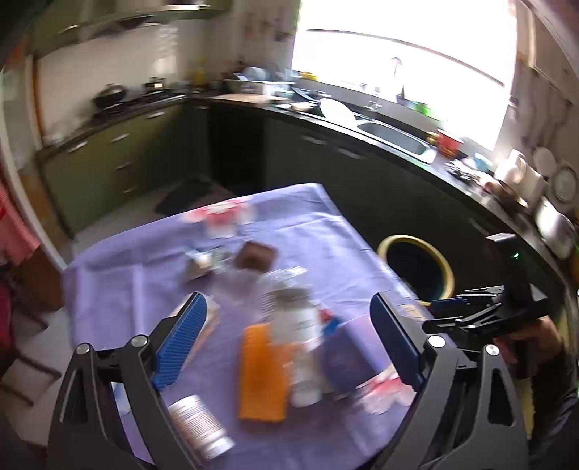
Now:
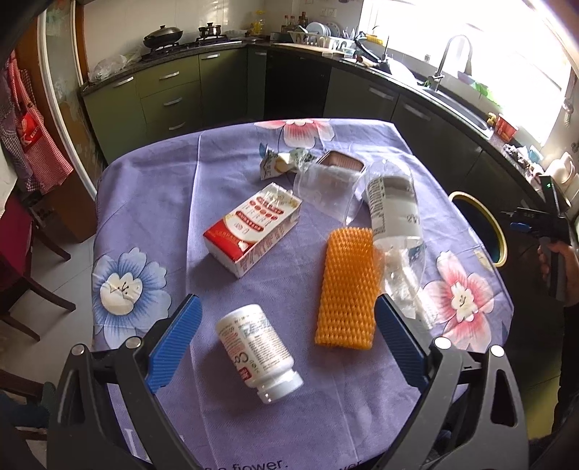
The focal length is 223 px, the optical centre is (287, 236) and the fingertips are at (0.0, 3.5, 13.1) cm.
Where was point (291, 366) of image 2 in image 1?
[224, 434]
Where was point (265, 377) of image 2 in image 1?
[202, 445]
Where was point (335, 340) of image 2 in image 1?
[255, 417]
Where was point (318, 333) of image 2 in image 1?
[241, 412]
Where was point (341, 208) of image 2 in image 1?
[255, 304]
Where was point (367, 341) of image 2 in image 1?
[278, 416]
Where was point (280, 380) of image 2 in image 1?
[214, 445]
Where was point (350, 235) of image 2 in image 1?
[259, 333]
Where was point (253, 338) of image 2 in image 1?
[188, 421]
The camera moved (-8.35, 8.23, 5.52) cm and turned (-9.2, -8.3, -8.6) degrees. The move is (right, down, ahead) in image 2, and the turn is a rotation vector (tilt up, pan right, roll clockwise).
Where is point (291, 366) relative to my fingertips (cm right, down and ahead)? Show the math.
Match in image 1: (224, 434)
Lens distortion: too large to triangulate
Depth by eye ≈ 16.1 cm
Right of the camera ≈ 0.3 cm
Down from the camera ≈ 10.6 cm
Offset = (right, down, depth) - fingertips = (0.3, 10.6, 16.1) - (0.0, 3.5, 13.1) = (0.3, 7.1, 3.0) cm
If I closed now, would that point be between the fingertips? no
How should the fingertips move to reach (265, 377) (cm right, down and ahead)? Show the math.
Match in image 1: (202, 445)
Lens distortion: too large to triangulate
Depth by eye ≈ 14.7 cm
Right of the camera ≈ -1.7 cm
Down from the camera ≈ 10.9 cm
Offset = (right, down, depth) - fingertips = (-1.7, 10.9, 14.7) - (0.0, 3.5, 13.1) = (-1.7, 7.4, 1.6) cm
If I closed now, would that point be between the fingertips? no
